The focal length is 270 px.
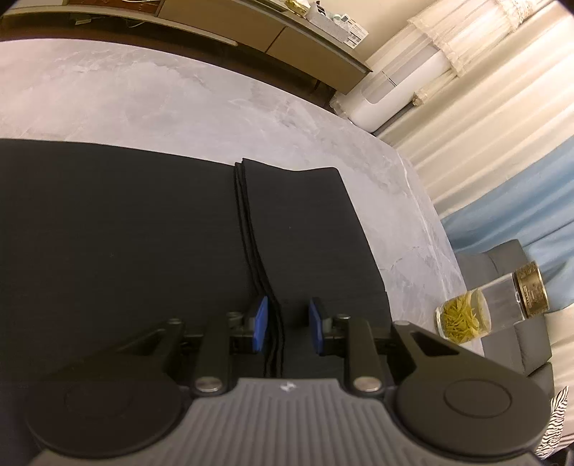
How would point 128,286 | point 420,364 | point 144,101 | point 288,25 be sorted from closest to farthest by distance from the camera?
point 420,364 < point 128,286 < point 144,101 < point 288,25

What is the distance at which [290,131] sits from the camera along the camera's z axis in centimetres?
30.0

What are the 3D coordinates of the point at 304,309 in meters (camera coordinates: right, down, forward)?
(0.008, 0.043, 0.170)

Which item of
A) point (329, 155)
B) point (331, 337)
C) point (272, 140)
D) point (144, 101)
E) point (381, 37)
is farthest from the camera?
point (381, 37)

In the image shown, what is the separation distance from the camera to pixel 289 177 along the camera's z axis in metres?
0.23

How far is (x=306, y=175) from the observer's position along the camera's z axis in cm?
24.5

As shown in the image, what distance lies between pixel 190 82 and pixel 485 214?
5.802 feet

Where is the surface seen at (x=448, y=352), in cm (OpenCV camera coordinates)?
(5.0, 3.5, 7.0)

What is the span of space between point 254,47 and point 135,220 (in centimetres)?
129.1

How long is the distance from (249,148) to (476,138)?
5.435ft

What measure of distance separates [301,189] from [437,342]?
18.0 cm

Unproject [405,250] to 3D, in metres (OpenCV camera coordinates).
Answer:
(0.153, 0.010, 0.339)

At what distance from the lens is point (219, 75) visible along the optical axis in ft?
0.89

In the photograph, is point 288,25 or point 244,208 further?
point 288,25

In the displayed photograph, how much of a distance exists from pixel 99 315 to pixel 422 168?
183.1cm

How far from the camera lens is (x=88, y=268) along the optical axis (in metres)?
0.11

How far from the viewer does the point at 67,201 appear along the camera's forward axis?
11.6cm

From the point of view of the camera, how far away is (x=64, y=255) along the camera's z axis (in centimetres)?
10.5

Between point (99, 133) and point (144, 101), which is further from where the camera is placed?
point (144, 101)

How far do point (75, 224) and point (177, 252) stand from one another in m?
0.07

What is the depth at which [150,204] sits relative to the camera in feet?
0.50

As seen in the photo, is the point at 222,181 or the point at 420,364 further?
the point at 222,181

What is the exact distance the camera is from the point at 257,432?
0.147 ft
